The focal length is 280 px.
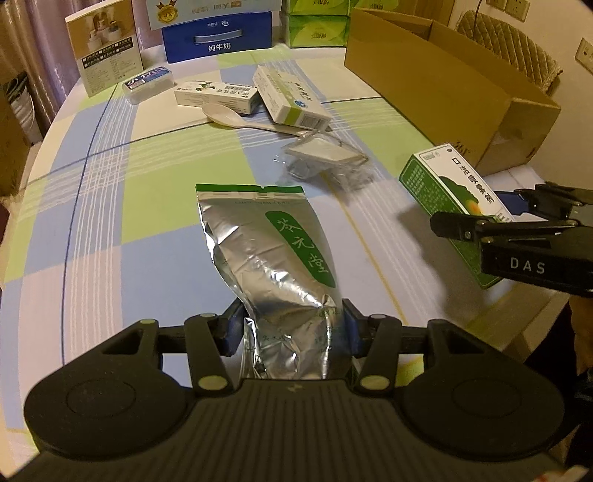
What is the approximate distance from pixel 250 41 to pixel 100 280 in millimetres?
541

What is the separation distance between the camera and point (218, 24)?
16.72 inches

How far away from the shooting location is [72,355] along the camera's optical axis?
0.17 m

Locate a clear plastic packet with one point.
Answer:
(326, 156)

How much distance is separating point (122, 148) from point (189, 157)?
0.11m

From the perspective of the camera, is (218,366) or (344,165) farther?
(344,165)

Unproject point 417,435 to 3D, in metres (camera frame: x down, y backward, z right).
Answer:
(0.041, -0.042, 0.025)

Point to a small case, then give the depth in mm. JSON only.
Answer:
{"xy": [148, 83], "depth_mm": 363}

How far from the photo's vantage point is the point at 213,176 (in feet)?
0.94

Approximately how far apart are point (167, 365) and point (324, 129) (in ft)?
1.02

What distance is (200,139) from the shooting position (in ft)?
1.06

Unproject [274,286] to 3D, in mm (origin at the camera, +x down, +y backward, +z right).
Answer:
(23, -126, -9)

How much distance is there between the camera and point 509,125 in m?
0.23

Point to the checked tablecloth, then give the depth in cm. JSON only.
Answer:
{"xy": [111, 193], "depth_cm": 26.9}

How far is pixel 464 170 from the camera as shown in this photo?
7.64 inches

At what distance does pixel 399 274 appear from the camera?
9.02 inches

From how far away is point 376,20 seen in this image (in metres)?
0.32

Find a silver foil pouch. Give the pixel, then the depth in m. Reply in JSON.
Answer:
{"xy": [270, 252], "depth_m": 0.136}

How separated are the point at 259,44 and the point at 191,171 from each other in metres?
0.40

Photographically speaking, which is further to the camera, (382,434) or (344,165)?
(344,165)

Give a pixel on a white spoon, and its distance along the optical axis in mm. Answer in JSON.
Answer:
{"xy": [237, 121], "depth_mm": 346}

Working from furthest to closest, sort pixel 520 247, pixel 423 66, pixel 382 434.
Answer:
pixel 423 66 > pixel 520 247 > pixel 382 434
